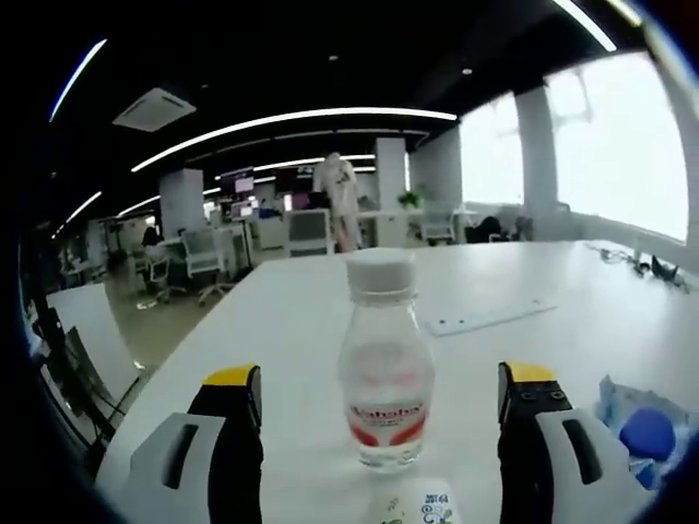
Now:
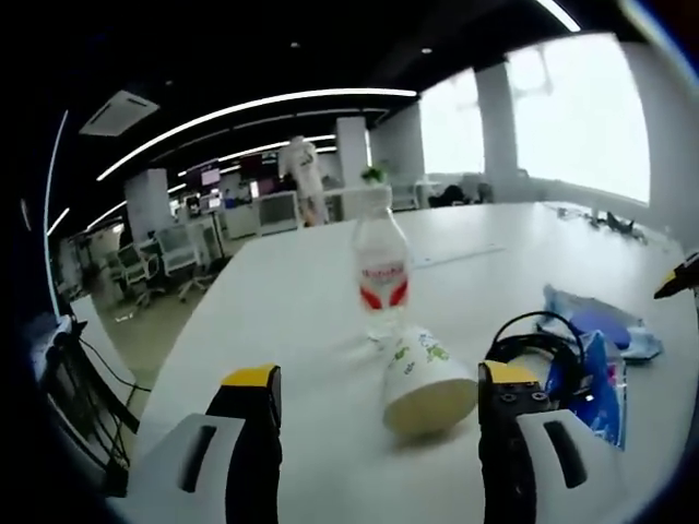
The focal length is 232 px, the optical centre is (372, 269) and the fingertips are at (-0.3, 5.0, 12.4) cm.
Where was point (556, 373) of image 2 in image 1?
out of view
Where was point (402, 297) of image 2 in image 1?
[412, 434]
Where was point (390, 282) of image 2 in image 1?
[394, 424]
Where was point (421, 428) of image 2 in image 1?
out of view
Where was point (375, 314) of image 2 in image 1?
[369, 447]
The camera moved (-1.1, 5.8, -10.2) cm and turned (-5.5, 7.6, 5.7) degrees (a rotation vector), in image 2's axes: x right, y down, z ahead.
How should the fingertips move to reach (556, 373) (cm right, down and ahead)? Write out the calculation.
In image 1: out of view, so can't triangulate
Estimated depth ≈ 16.1 cm
Right of the camera ≈ 18.6 cm
Down from the camera ≈ 10.6 cm
Offset = (right, down, depth) − fingertips = (18.6, 10.6, 16.1) − (-0.3, 5.0, 12.4) = (18.9, 5.6, 3.7) cm
Between the fingers? no
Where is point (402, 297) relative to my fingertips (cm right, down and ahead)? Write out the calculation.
In image 1: (412, 434)
Lens distortion: too large to triangulate
Estimated depth ≈ 22.4 cm
Right of the camera = (x − centre x) × depth / focal length = (402 − 372) × 22.4 / 232 = 2.9 cm
Down from the camera = (y − centre y) × depth / focal length = (297 − 269) × 22.4 / 232 = 2.7 cm
Offset = (right, down, depth) − fingertips = (2.9, 2.7, 22.4) − (-0.3, 5.0, 12.4) = (3.2, -2.3, 10.0) cm
Between the fingers? no
